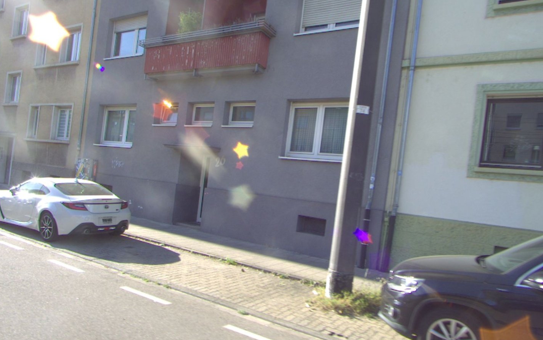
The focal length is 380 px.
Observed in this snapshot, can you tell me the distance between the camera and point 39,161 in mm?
16997

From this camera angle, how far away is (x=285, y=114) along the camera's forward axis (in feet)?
33.0

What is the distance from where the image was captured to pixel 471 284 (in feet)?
11.9

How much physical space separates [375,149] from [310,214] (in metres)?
2.14

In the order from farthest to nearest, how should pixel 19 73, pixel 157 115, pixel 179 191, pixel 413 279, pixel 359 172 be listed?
pixel 19 73, pixel 157 115, pixel 179 191, pixel 359 172, pixel 413 279

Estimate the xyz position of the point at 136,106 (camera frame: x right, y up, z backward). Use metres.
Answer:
(-4.68, 2.11, -13.49)

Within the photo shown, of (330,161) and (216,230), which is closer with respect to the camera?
(330,161)

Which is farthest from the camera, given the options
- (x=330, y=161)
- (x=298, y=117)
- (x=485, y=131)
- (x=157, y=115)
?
(x=157, y=115)

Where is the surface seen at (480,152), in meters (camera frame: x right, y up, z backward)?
(4.21, 0.35, -7.49)

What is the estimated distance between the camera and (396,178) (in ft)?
27.3

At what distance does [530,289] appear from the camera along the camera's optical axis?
3.36 m

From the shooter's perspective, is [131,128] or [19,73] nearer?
[131,128]

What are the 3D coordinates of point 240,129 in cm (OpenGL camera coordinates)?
(-87, 110, -1080)

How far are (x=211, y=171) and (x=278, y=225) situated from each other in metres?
2.83

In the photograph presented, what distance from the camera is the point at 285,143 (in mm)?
10151

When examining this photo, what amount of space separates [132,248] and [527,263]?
292 inches

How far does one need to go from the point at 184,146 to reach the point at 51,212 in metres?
4.61

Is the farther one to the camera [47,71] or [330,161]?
[47,71]

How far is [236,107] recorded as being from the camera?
1136 centimetres

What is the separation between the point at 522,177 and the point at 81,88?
51.0 feet

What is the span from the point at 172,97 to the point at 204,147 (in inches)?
103

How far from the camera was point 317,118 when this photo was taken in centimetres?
978

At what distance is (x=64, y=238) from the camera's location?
29.1 ft
